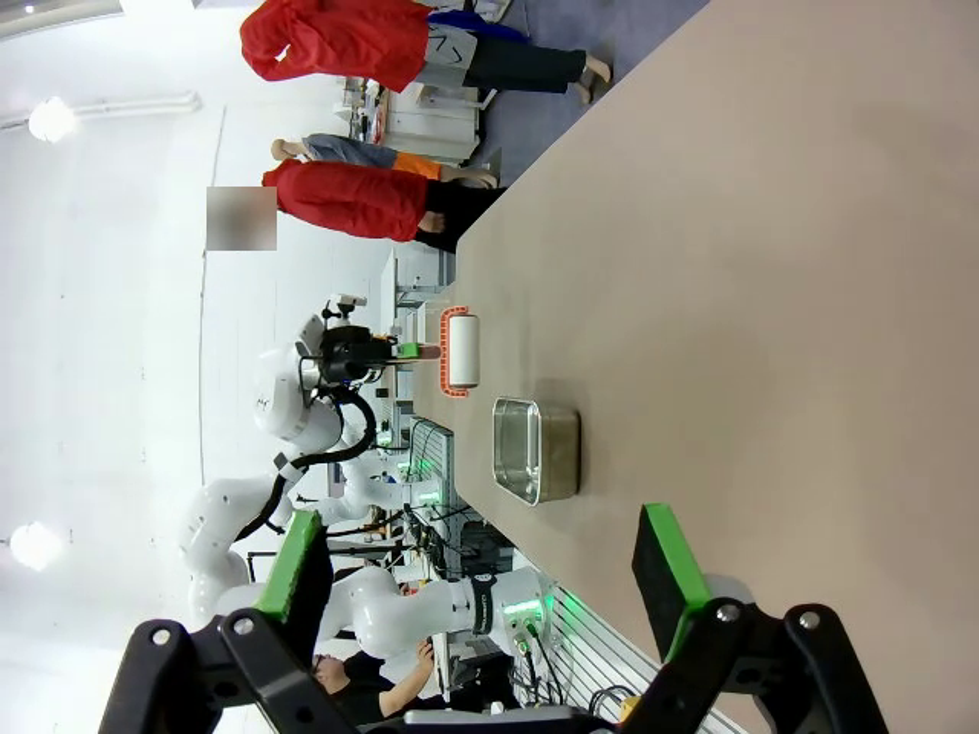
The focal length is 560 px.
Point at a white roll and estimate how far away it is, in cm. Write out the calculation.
Location: (464, 328)
Edges: (464, 315), (464, 387)
Size in pixels = 387 − 315 = 72 px
Physical size ≈ 10.4 cm
Distance from the camera = focal length × physical size ÷ size in pixels = 560 × 10.4 ÷ 72 = 80.9 cm
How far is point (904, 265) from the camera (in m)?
0.24
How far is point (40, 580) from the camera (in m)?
3.44
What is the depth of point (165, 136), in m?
3.97
